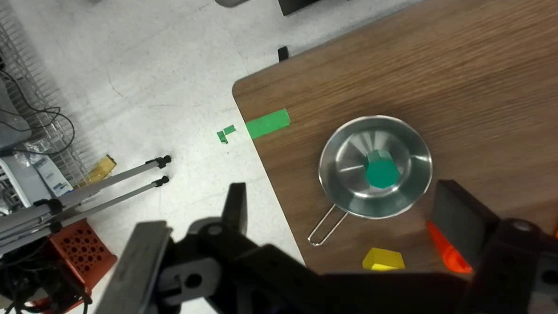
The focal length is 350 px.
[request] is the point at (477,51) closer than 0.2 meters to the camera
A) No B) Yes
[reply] A
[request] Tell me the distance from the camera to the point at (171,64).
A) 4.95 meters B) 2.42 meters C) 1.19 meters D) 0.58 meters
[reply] C
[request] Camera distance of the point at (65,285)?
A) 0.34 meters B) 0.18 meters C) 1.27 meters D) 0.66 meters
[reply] C
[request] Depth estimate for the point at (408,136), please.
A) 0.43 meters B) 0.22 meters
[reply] A
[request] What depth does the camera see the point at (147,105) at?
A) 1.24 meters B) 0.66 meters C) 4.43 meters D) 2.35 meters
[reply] A
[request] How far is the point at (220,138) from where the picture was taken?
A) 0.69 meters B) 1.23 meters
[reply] B
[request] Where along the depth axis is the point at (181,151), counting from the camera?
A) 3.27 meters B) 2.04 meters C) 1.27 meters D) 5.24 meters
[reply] C
